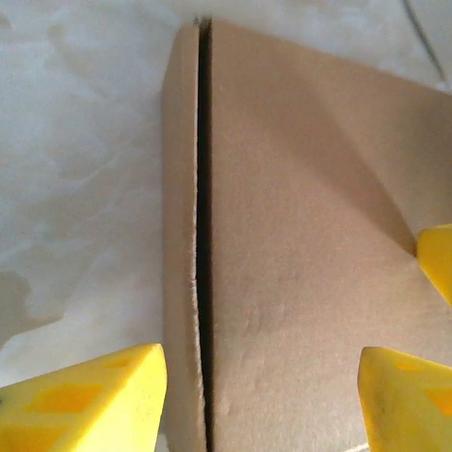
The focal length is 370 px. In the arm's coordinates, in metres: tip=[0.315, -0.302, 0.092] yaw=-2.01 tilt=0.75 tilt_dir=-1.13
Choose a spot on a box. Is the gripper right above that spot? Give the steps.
Box: at (310, 162)
Spot straight below the gripper: (218, 344)
Error right in the picture ≈ 0.034 m
Error up in the picture ≈ 0.064 m
Picture right, in the arm's axes = (cos(yaw), sin(yaw)) = (cos(-2.01), sin(-2.01)) = (-0.425, -0.905)
Picture up, in the arm's axes = (-sin(yaw), cos(yaw)) = (0.905, -0.425)
Move = error right × picture right + error up × picture up = 0.034 × (-0.425, -0.905) + 0.064 × (0.905, -0.425) = (0.043, -0.058) m
Goal = tip + move = (0.315, -0.302) + (0.043, -0.058) = (0.358, -0.360) m
Distance to move = √(0.043² + (-0.058)²) = 0.072 m
Lined up (within 0.02 m)? 0.072 ≥ 0.02, so no
